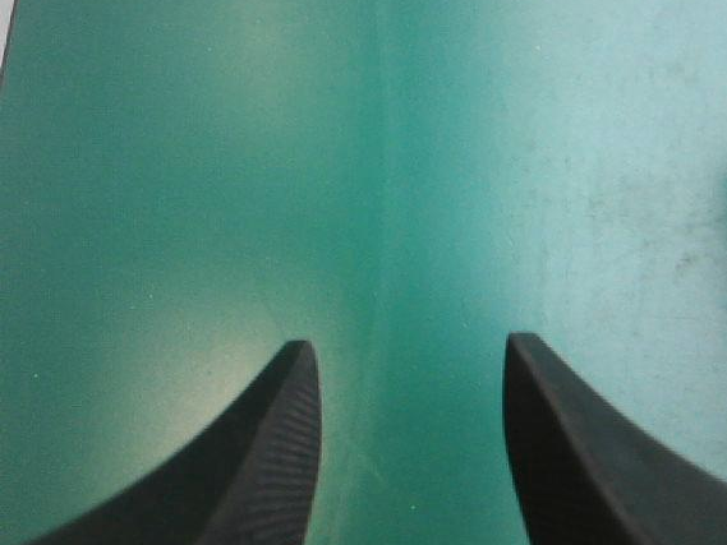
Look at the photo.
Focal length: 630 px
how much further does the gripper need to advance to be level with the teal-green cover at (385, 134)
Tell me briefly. Estimated 18.2 centimeters.
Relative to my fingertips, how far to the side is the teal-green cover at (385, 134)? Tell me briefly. I'd say 0.8 centimeters to the left.
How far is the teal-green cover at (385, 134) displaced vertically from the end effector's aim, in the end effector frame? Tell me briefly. Moving 0.5 centimeters up aligns it.
